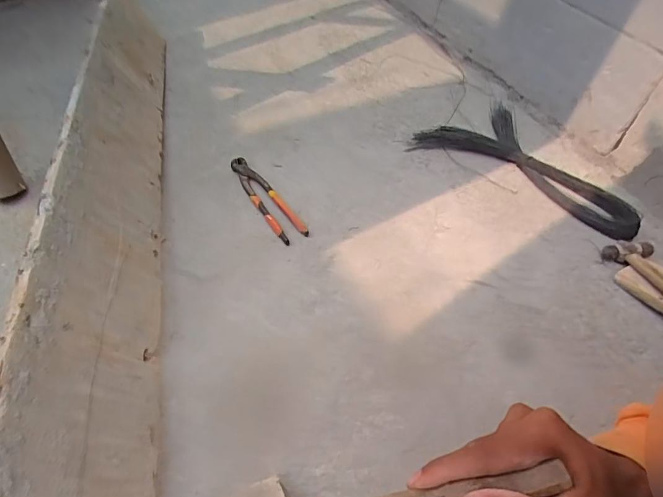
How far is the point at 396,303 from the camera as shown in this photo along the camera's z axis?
603 mm

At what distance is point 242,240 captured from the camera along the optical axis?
0.673 metres

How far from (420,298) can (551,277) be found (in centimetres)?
22.9

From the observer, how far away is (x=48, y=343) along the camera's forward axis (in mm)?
367

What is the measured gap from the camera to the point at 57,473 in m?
0.325

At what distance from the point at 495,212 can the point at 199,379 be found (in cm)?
55.8

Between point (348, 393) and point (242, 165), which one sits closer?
point (348, 393)

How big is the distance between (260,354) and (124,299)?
0.179m

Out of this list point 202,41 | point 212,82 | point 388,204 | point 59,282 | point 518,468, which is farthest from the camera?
point 202,41

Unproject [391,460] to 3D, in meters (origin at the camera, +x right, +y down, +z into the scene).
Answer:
(0.069, 0.242, 0.474)

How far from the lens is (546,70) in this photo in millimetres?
878

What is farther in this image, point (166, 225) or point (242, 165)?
point (242, 165)

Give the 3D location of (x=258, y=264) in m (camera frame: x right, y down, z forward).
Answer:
(-0.112, 0.025, 0.640)

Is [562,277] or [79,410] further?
[562,277]

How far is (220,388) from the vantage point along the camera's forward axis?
0.515 meters

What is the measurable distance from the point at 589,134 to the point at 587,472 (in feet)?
2.499

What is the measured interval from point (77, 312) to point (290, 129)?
57.2 centimetres

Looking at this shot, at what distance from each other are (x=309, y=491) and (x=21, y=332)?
32.0 cm

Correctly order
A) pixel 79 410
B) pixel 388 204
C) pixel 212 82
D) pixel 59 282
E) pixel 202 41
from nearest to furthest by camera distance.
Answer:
pixel 79 410 → pixel 59 282 → pixel 388 204 → pixel 212 82 → pixel 202 41

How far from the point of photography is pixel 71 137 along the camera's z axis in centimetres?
53.6

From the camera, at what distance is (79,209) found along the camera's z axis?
1.582 feet

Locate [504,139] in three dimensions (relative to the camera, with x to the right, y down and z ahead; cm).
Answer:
(33.6, -21.2, 81.1)

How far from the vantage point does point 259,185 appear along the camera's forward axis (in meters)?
0.738
